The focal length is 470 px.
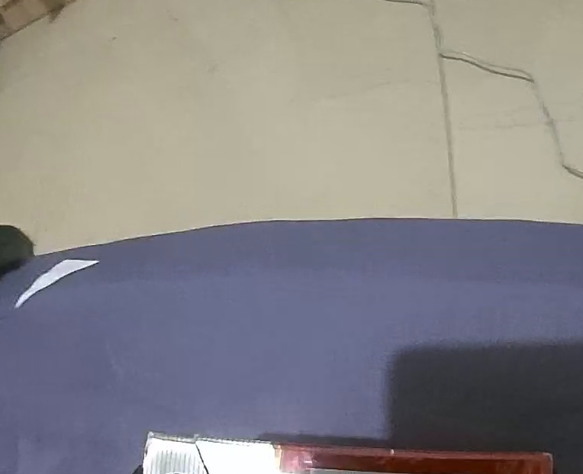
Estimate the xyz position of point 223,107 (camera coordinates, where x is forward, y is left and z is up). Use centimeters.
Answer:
(102.4, 15.2, 29.5)

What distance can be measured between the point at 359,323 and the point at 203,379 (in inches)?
2.80

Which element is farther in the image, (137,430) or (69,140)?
(69,140)

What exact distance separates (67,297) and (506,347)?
8.64 inches

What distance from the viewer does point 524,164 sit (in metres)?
0.796

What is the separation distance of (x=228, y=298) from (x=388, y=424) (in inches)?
3.45

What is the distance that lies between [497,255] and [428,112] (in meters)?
0.782

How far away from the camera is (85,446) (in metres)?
0.198

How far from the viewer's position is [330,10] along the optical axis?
1.108 m

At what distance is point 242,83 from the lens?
41.18 inches

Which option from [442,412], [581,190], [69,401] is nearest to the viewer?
[442,412]

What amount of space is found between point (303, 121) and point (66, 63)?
2.896ft

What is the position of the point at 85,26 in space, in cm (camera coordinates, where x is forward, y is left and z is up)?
(137.9, 69.5, 74.9)

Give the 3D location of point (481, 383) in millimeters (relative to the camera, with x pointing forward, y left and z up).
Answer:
(160, -71, -53)

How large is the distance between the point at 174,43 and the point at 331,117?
55.6 centimetres

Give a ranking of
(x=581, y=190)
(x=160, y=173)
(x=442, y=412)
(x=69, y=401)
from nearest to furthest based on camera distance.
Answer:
(x=442, y=412) → (x=69, y=401) → (x=581, y=190) → (x=160, y=173)

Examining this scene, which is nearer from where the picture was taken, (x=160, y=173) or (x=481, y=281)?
(x=481, y=281)

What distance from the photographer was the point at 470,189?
797 mm

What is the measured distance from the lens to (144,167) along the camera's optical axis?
1000 millimetres

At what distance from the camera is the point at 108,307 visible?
0.225 meters

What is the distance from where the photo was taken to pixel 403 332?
177mm

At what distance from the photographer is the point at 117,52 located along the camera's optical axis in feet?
4.086
